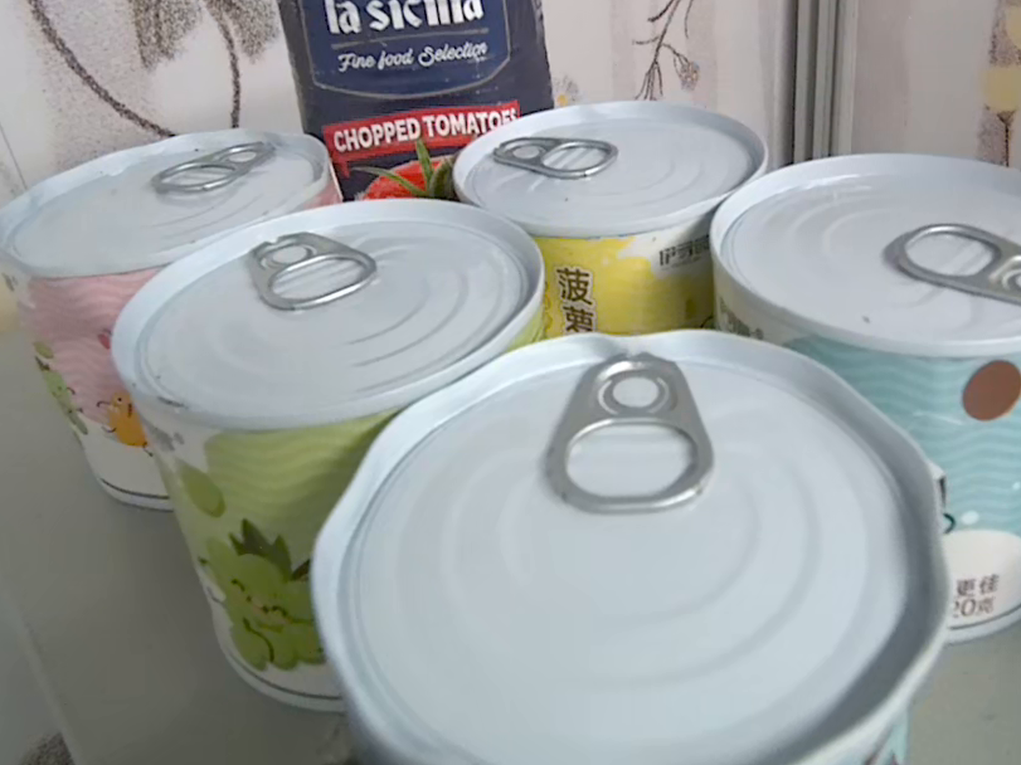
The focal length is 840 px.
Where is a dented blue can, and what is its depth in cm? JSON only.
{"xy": [625, 559], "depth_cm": 8.6}
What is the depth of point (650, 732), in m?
0.071
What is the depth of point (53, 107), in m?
0.359
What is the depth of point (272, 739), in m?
0.150
